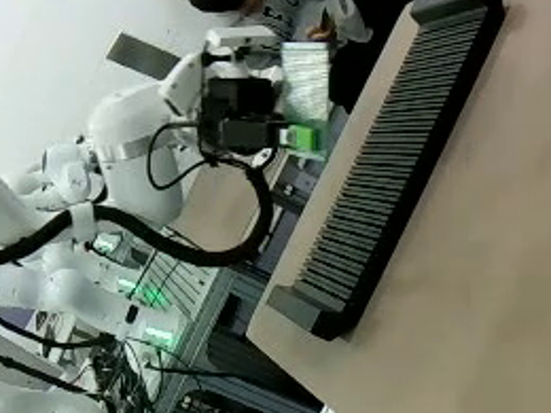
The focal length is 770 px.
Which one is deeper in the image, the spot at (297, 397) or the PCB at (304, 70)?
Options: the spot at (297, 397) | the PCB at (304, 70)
the spot at (297, 397)
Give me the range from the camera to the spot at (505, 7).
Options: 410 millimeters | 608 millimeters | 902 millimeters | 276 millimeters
902 millimeters
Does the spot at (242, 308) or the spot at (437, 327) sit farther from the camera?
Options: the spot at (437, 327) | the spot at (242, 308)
the spot at (242, 308)
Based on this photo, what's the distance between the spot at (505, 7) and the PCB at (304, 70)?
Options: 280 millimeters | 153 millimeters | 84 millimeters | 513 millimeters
280 millimeters
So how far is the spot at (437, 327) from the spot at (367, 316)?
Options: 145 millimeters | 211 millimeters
145 millimeters
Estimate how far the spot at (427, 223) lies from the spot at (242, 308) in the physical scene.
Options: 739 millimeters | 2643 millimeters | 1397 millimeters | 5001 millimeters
1397 millimeters
